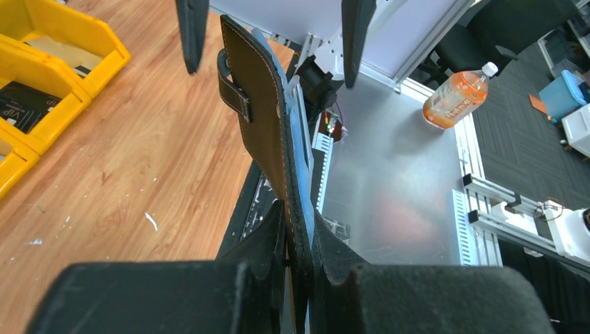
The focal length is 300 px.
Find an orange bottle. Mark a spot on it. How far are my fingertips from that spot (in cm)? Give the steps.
Where the fingertips would meet: at (298, 207), depth ≈ 14.9 cm
Orange bottle: at (458, 97), depth ≈ 76.7 cm
Ahead = object depth - fingertip depth = 76.7 - 14.9 = 61.8 cm
Right of the fingertips ≈ 40.6 cm
Down from the fingertips ≈ -20.4 cm
Straight-line distance = √(ahead² + right² + down²) = √(61.8² + 40.6² + (-20.4)²) = 76.7 cm
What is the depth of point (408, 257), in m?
0.599
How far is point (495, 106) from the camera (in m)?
2.988
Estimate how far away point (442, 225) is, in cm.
68.1
